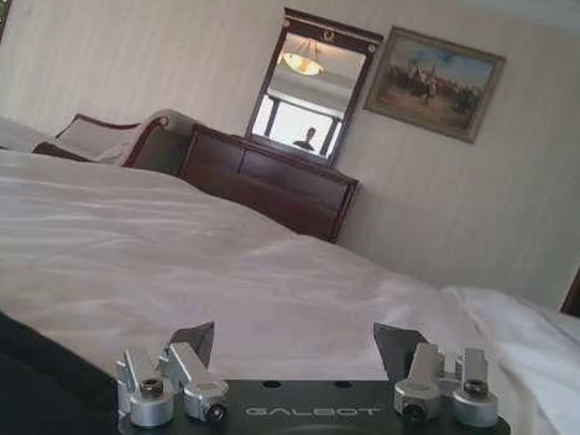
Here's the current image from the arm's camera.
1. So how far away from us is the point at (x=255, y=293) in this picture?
69 cm
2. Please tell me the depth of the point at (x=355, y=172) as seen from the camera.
355 cm
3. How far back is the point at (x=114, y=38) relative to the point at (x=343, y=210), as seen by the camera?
76 cm
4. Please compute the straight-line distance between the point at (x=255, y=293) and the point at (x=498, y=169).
309 cm
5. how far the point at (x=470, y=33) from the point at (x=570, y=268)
173 cm
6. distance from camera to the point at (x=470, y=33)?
337 cm
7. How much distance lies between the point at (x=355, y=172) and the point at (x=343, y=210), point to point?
55 cm
